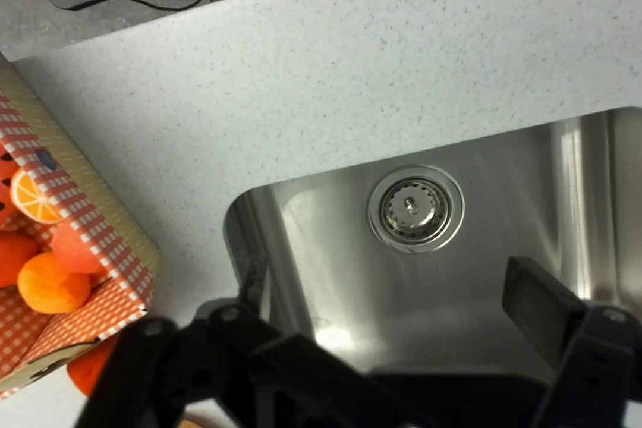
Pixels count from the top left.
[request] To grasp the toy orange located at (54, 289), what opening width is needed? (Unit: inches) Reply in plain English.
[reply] From the image, the width of the toy orange located at (54, 289) is estimated at 2.3 in.
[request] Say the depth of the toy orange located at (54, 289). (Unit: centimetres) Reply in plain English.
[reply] The depth of the toy orange located at (54, 289) is 37.1 cm.
